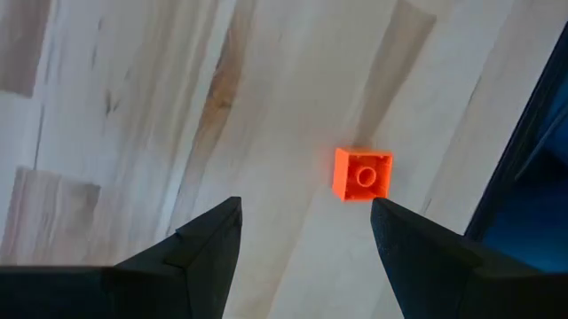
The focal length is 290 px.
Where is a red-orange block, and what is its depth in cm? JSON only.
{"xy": [364, 165], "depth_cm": 18.6}
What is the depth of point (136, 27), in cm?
15.9
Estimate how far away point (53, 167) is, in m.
0.17
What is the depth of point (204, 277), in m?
0.07
